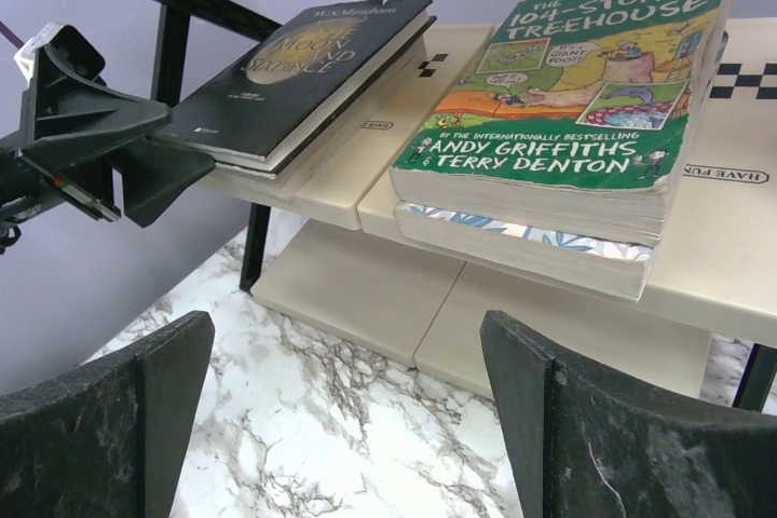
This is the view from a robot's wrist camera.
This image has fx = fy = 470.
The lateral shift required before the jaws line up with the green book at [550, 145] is 4 inches to the right.
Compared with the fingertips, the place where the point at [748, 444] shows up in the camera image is lower.
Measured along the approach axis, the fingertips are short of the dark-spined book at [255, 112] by 8 inches.
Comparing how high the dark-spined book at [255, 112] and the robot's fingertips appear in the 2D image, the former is higher.
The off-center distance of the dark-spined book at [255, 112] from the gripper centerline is 3 inches to the left.
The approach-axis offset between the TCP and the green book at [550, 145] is 4 inches.
